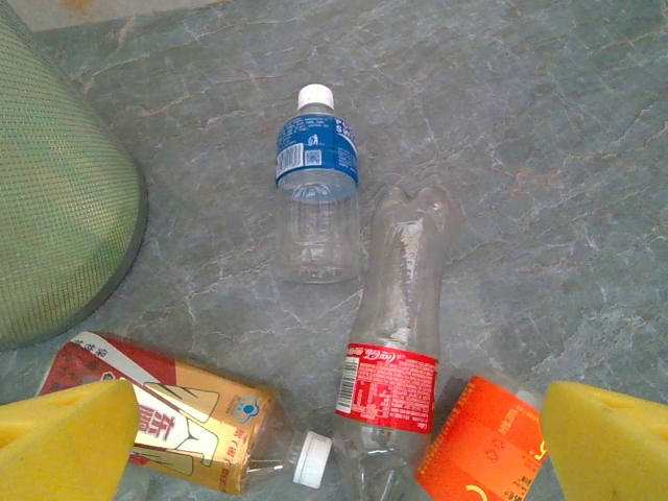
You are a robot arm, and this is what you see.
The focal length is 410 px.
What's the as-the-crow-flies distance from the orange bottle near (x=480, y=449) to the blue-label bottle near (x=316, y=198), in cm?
18.7 centimetres
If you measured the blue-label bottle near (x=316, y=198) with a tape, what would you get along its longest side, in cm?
16.2 centimetres
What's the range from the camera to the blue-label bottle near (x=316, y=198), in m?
0.287 metres
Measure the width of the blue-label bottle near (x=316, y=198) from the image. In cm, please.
6.2 centimetres
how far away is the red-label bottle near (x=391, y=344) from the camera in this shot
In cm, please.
25.1 centimetres
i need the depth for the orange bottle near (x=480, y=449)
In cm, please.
23.3 centimetres
